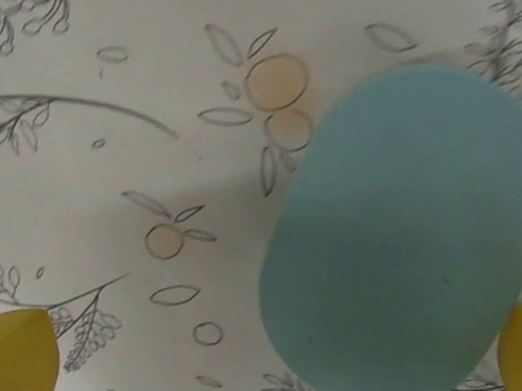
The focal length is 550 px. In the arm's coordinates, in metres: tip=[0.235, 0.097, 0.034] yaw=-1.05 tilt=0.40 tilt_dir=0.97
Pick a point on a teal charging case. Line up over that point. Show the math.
Teal charging case: pixel (409, 232)
Spot straight below the gripper: (293, 297)
Offset right in the image ≈ 0.022 m
Offset up in the image ≈ 0.015 m
Image right, in the arm's axes = (cos(yaw), sin(yaw)) = (cos(-1.05), sin(-1.05)) = (0.498, -0.867)
Image up, in the arm's axes = (-sin(yaw), cos(yaw)) = (0.867, 0.498)
Move = offset right × image right + offset up × image up = 0.022 × (0.498, -0.867) + 0.015 × (0.867, 0.498) = (0.024, -0.012) m
Goal = tip + move = (0.235, 0.097) + (0.024, -0.012) = (0.259, 0.085) m
Length of the move = √(0.024² + (-0.012)²) = 0.027 m
Lined up to begin with (within 0.02 m)? 0.027 ≥ 0.02, so no
